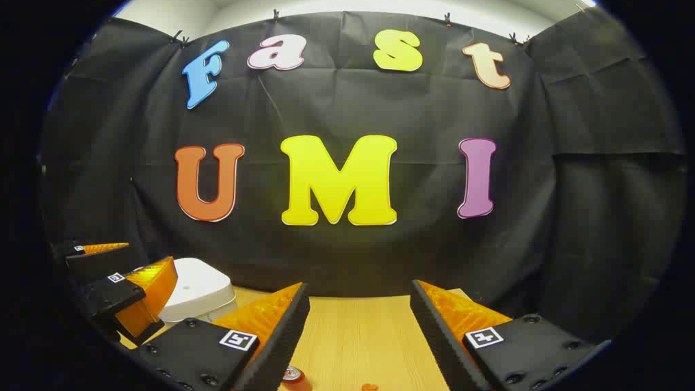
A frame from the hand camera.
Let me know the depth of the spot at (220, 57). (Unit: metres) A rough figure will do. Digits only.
0.63

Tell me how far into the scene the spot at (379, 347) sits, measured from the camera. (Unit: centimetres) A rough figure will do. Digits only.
45

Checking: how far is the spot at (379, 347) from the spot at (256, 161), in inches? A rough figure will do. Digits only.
28

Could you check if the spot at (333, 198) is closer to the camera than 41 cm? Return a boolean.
False

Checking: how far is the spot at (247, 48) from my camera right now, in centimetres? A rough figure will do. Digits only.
64

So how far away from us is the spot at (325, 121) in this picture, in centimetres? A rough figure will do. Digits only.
65

